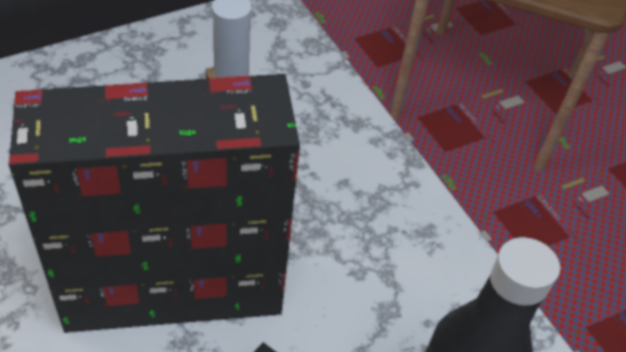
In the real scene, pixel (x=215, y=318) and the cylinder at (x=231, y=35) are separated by 223 millimeters, point to point.
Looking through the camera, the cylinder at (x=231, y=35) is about 582 millimeters away.
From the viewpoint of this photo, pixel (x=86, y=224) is 517 millimeters away.
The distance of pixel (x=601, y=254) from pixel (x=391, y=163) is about 1297 millimeters.
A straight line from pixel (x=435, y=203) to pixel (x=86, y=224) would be 341 millimeters long.
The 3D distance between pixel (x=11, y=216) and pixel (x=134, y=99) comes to 253 millimeters.
